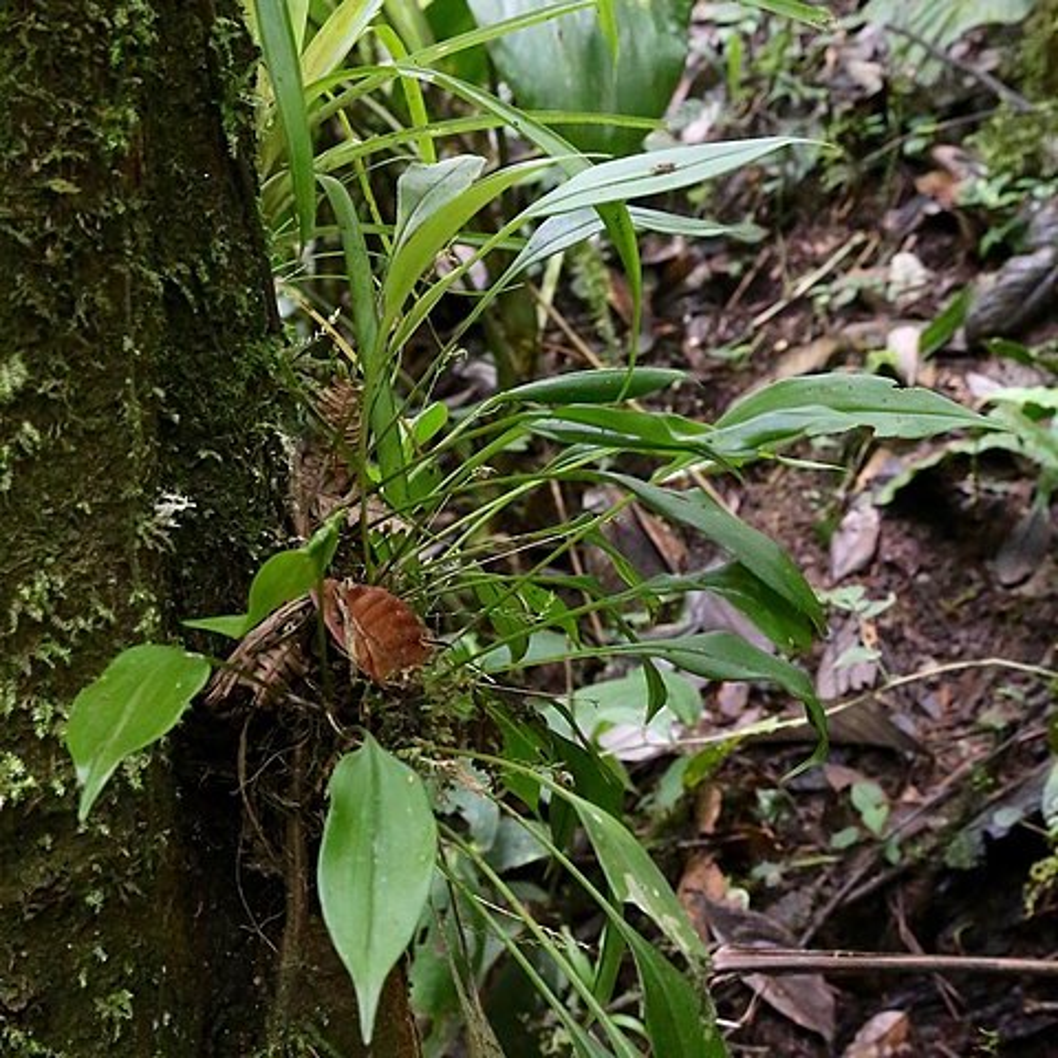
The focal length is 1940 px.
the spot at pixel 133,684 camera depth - 75.6 centimeters
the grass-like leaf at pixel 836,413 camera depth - 94.6 centimeters
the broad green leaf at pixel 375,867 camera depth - 73.7 centimeters
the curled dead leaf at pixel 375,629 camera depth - 89.5 centimeters
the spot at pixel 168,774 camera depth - 88.4 centimeters
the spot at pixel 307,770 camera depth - 91.6 centimeters
